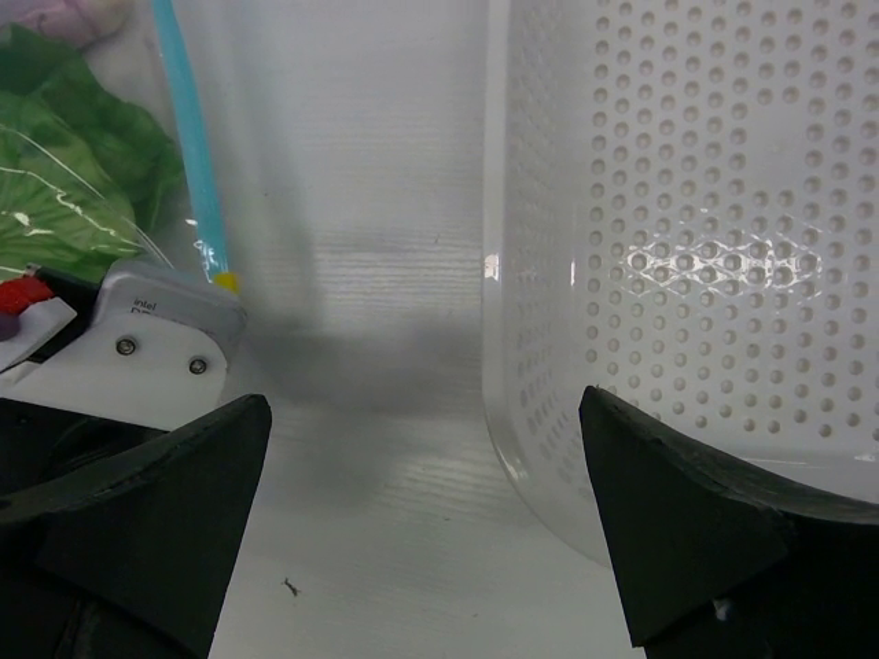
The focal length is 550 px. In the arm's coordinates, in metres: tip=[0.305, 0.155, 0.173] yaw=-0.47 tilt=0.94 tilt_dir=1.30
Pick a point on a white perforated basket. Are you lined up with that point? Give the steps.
White perforated basket: pixel (681, 257)
Spot straight below the gripper: (478, 388)
Error right in the picture ≈ 0.089 m
Error up in the picture ≈ 0.062 m
Picture right, in the arm's axes = (cos(yaw), sin(yaw)) = (cos(-0.47), sin(-0.47)) = (0.892, -0.453)
Picture up, in the arm's axes = (-sin(yaw), cos(yaw)) = (0.453, 0.892)
Move = error right · picture right + error up · picture up = 0.089 · (0.892, -0.453) + 0.062 · (0.453, 0.892) = (0.107, 0.015) m
New position = tip + move = (0.305, 0.155) + (0.107, 0.015) = (0.412, 0.170) m
Length of the move = √(0.107² + 0.015²) = 0.108 m
Lined up (within 0.02 m)? 0.108 ≥ 0.02, so no
